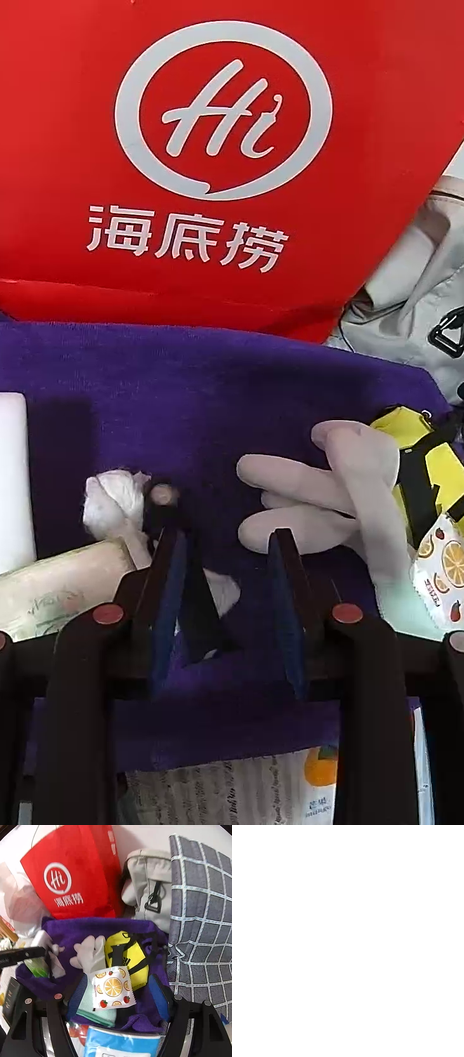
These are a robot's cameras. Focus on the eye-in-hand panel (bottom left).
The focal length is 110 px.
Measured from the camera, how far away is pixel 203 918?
0.12 m

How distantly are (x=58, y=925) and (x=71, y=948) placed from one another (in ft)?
0.32

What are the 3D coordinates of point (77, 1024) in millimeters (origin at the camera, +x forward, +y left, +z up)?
(148, 72, -151)

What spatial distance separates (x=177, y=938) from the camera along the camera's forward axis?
144 mm

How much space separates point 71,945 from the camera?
264 millimetres

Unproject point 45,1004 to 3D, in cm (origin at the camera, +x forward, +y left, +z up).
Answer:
(6.2, 5.6, -4.8)

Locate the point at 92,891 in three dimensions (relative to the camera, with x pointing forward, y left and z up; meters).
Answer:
(0.214, 0.051, 0.106)

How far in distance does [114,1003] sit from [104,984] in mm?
33

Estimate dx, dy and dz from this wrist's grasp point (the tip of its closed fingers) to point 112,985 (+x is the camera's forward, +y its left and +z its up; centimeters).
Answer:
(1.9, 0.9, -2.0)

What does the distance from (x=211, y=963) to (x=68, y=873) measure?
0.34 m

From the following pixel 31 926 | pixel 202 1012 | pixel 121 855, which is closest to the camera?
pixel 202 1012

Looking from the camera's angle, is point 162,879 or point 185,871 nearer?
point 185,871

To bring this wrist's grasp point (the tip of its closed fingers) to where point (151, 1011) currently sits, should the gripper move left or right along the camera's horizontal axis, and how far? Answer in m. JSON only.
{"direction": "right", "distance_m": 0.042}

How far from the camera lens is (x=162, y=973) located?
0.15m

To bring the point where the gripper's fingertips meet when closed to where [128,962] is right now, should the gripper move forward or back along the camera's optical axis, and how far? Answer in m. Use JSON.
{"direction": "forward", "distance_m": 0.049}

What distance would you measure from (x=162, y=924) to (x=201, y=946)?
92 millimetres

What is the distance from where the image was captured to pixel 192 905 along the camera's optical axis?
113mm

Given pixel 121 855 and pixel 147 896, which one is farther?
pixel 121 855

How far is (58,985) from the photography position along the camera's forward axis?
0.20 m

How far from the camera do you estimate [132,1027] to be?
10.3 cm

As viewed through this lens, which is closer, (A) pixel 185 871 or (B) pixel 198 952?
(A) pixel 185 871

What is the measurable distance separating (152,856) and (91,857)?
0.350 ft

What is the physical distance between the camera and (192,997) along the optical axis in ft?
0.41

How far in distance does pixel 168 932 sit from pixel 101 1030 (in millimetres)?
210

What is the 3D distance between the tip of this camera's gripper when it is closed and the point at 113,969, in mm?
35

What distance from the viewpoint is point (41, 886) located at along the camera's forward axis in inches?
8.64

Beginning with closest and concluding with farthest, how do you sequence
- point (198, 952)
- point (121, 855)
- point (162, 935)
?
point (198, 952)
point (162, 935)
point (121, 855)
